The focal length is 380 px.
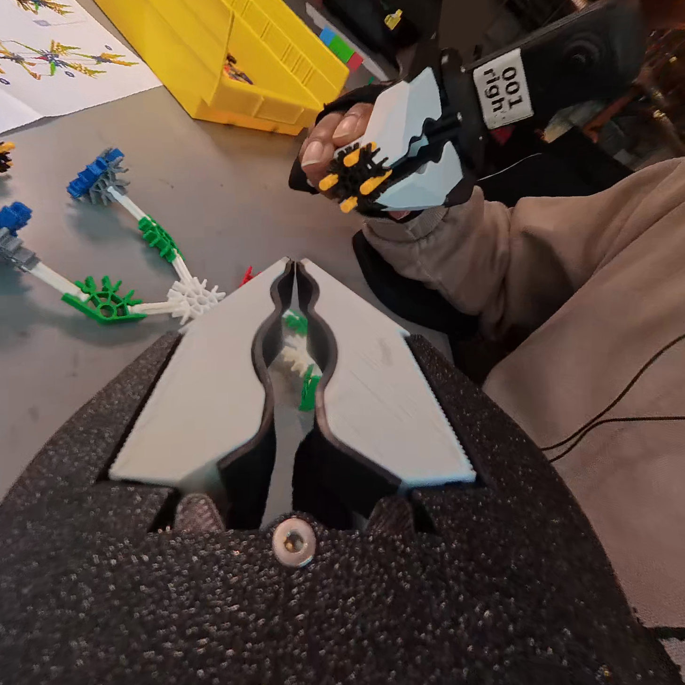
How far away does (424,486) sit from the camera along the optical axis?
68 mm

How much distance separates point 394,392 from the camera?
8.4cm

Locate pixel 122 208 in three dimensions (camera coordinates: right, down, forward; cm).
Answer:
(-14.2, -8.7, 22.2)

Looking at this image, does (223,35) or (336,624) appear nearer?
(336,624)

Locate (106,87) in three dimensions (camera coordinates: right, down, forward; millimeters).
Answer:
(-198, -216, 277)

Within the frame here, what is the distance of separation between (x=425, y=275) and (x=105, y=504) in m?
0.363

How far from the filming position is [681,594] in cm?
20.8

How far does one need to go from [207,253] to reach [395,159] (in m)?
0.152

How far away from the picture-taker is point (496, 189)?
4.540 ft

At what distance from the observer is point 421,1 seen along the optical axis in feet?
14.862

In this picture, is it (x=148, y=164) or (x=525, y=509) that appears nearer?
(x=525, y=509)

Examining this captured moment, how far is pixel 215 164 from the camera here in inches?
12.56

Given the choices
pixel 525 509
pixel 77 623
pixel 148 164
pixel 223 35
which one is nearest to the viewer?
pixel 77 623

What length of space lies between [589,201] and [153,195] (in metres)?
0.385

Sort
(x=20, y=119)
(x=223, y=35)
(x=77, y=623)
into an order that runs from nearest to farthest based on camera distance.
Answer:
(x=77, y=623), (x=20, y=119), (x=223, y=35)

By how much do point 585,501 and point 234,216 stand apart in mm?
305

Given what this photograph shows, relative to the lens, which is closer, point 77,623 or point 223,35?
point 77,623

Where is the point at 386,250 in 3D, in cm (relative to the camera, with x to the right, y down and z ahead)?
(4.3, -9.6, 38.0)

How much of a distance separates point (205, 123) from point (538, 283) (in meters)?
0.372

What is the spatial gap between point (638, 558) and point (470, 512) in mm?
219

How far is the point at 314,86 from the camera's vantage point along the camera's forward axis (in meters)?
0.461

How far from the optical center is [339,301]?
110 mm

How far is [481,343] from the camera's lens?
1.526 ft
